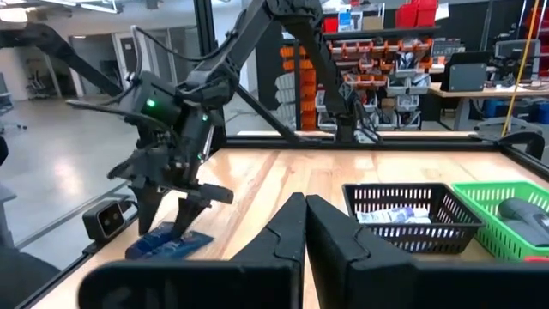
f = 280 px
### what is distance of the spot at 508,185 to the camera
40.7 cm

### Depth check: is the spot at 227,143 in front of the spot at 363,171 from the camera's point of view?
no

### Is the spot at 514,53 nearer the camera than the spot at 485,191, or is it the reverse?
the spot at 485,191

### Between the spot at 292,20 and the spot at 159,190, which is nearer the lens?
the spot at 159,190

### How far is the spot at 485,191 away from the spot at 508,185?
3.3 cm

